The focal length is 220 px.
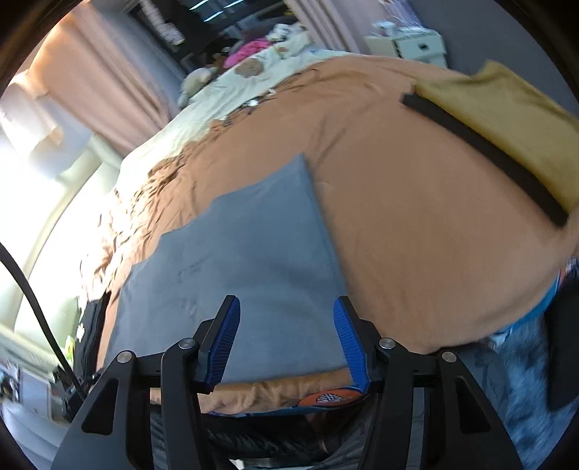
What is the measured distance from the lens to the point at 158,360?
2.67 inches

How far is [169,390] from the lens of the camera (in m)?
0.051

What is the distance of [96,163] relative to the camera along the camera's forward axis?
130.1cm

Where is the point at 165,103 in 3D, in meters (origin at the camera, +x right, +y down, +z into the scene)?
(-0.864, -0.975, 1.251)

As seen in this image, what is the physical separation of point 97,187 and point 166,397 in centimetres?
192.0

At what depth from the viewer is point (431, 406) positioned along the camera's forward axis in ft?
0.172

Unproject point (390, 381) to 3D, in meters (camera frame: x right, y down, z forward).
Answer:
(0.032, 0.044, 0.057)

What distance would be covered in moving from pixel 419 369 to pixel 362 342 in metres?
0.025

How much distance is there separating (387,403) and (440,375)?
0.025 metres

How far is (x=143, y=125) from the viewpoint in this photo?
135.7 cm

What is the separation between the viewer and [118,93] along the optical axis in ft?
3.549

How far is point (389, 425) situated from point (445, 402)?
2.2 cm

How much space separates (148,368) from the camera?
2.48 inches

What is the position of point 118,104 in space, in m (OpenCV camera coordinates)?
(-1.291, -1.042, 1.156)

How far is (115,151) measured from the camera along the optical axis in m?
1.456

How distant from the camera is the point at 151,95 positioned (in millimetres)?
1172
